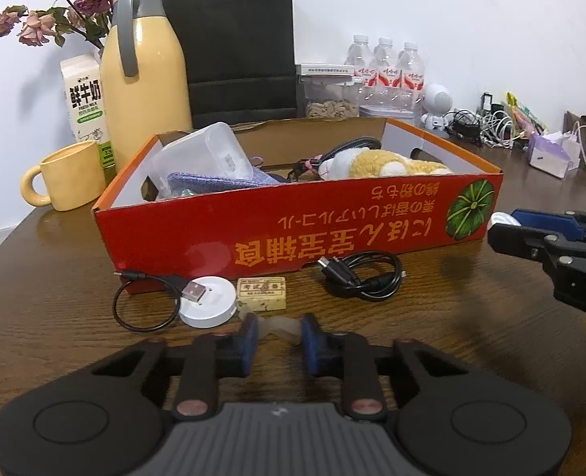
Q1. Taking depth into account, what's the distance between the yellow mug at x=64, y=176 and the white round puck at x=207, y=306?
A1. 30.7 cm

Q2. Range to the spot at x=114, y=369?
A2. 7.3 cm

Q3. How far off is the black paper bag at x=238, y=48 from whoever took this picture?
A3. 45.5 cm

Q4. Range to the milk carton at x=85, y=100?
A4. 39.2 cm

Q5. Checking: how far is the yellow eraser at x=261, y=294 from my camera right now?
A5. 18.2 cm

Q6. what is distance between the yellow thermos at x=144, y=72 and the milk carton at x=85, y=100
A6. 17.7 cm

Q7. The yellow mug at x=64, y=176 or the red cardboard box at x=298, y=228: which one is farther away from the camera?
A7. The yellow mug

